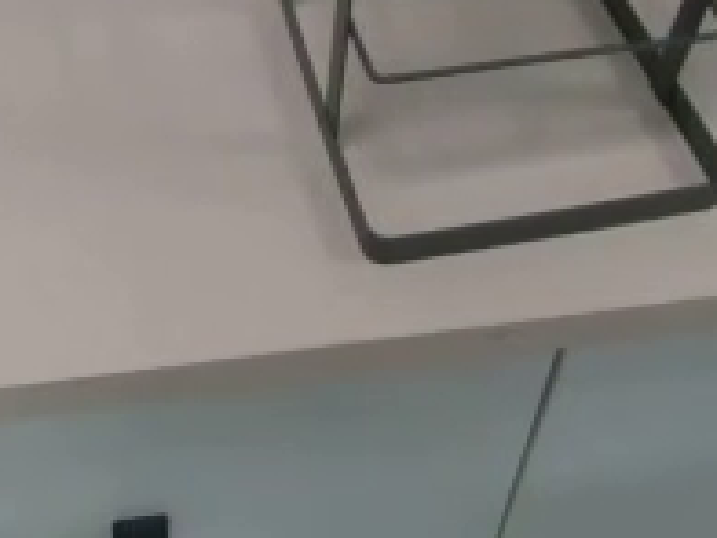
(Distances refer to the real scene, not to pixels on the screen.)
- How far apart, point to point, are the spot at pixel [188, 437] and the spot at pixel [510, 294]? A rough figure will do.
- About 12 cm.
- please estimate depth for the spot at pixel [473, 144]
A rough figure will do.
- I'd say 39 cm.
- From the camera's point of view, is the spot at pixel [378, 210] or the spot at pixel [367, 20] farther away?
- The spot at pixel [367, 20] sits farther back.
